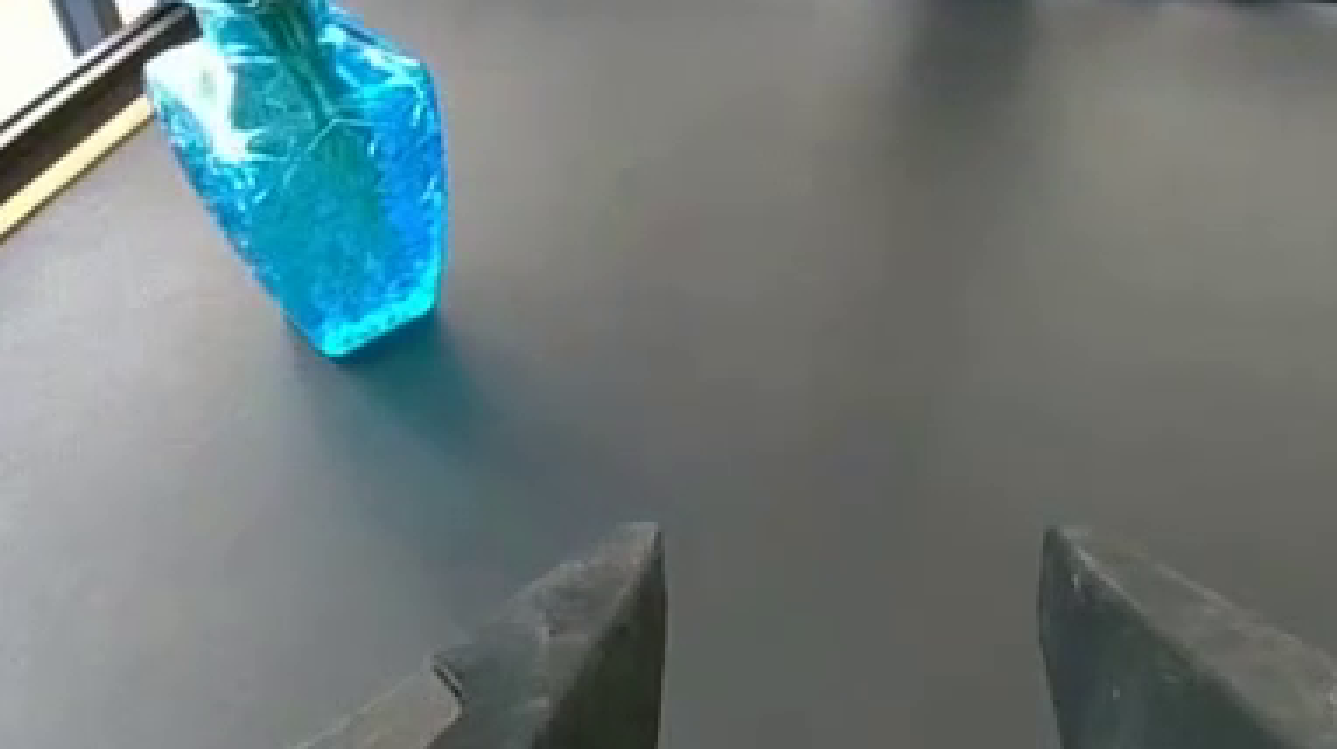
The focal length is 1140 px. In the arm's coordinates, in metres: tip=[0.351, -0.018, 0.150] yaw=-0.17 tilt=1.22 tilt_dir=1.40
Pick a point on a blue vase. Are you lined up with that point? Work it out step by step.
Blue vase: at (302, 113)
Going straight down, the gripper lands: below the image
Error right in the image ~ -0.146 m
Error up in the image ~ 0.234 m
Image right, in the arm's axes = (cos(yaw), sin(yaw)) = (cos(-0.17), sin(-0.17)) = (0.986, -0.169)
Image up, in the arm's axes = (-sin(yaw), cos(yaw)) = (0.169, 0.986)
Move = error right * image right + error up * image up = -0.146 * (0.986, -0.169) + 0.234 * (0.169, 0.986) = (-0.104, 0.255) m
New position = tip + move = (0.351, -0.018) + (-0.104, 0.255) = (0.247, 0.237) m
Distance to move = sqrt((-0.104)**2 + 0.255**2) = 0.275 m
Lined up (within 0.02 m)? 0.275 >= 0.02, so no
